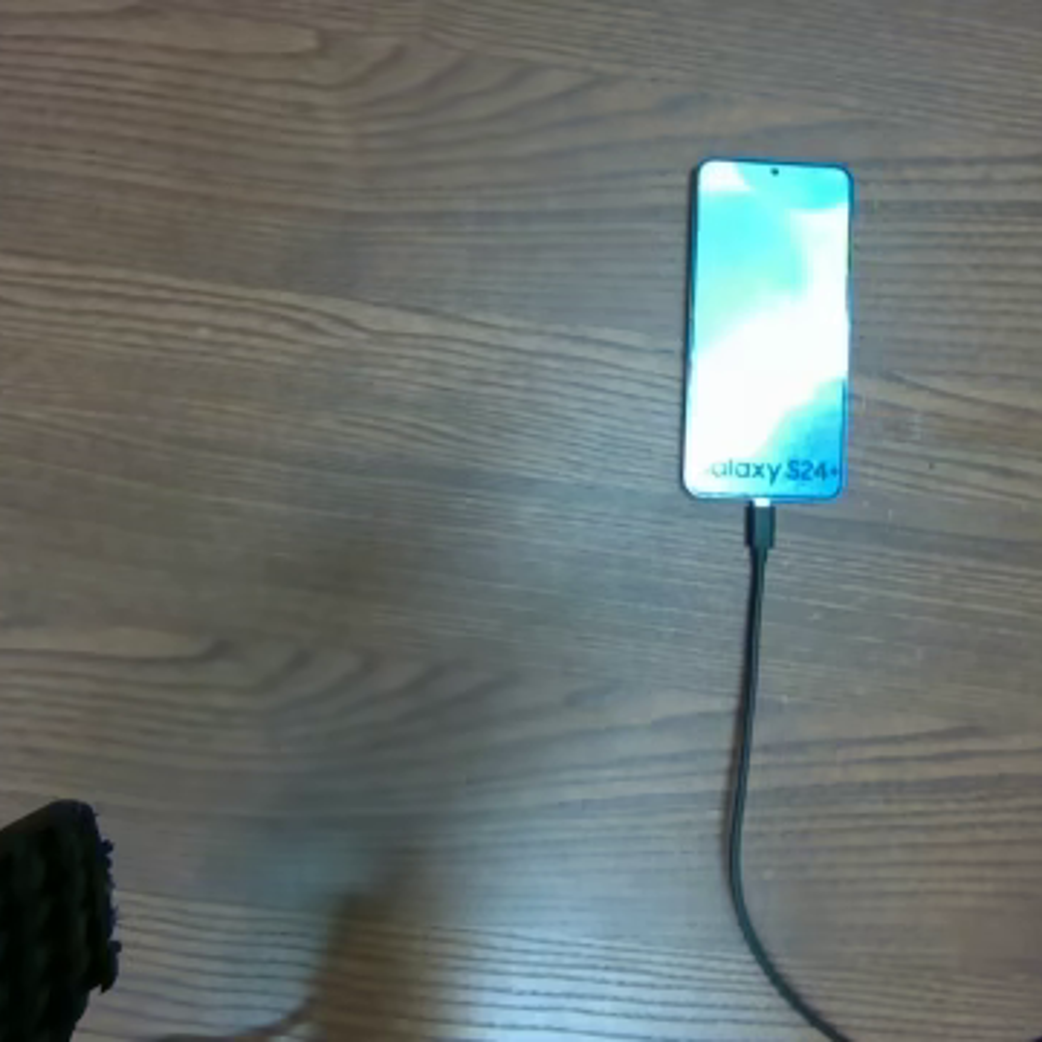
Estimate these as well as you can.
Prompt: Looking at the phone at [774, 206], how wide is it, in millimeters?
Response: ~76 millimeters

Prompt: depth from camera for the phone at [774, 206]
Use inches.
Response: ~17.2 inches

